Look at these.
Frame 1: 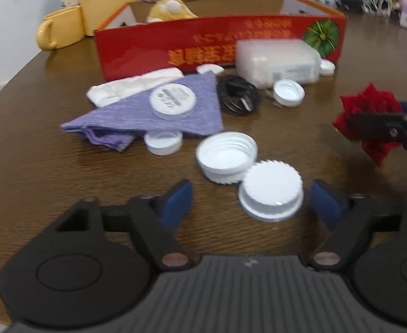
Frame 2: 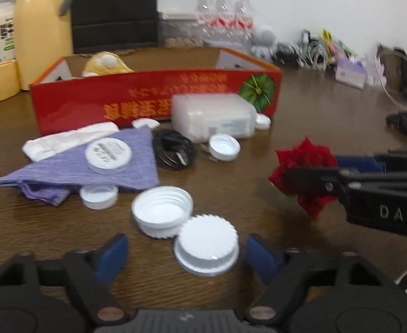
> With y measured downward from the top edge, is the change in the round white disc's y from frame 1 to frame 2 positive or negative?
Positive
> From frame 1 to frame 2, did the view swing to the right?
Yes
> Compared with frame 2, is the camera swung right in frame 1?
No
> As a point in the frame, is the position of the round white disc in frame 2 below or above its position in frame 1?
Below
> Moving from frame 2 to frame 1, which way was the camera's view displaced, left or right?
Left
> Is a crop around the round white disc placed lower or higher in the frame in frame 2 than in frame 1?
Lower
